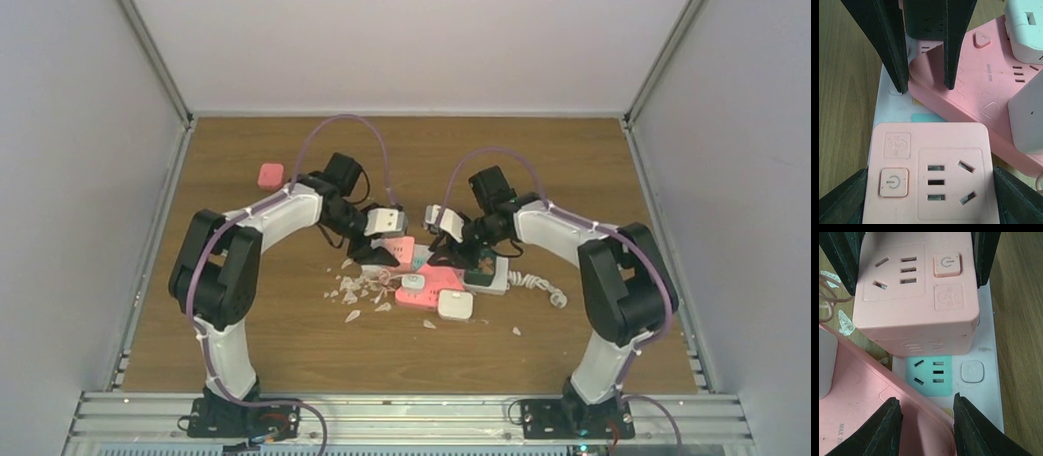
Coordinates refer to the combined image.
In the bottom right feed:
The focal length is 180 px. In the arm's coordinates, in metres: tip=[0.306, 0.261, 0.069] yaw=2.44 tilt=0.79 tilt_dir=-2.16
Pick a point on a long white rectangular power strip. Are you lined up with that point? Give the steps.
Long white rectangular power strip: pixel (989, 395)
Going straight down, the gripper lands at: (928, 407)
Offset right in the picture ≈ 0.037 m
Offset up in the picture ≈ 0.007 m
Picture right, in the arm's axes = (cos(yaw), sin(yaw)) = (cos(2.44), sin(2.44)) = (-0.764, 0.645)
Picture up, in the arm's axes = (-sin(yaw), cos(yaw)) = (-0.645, -0.764)
Move = offset right * picture right + offset up * picture up = 0.037 * (-0.764, 0.645) + 0.007 * (-0.645, -0.764) = (-0.033, 0.019) m
Target = tip + move = (0.306, 0.261) + (-0.033, 0.019) = (0.273, 0.280) m
Length of the move = sqrt((-0.033)^2 + 0.019^2) = 0.038 m
Lined up (within 0.02 m)? 0.038 >= 0.02, so no
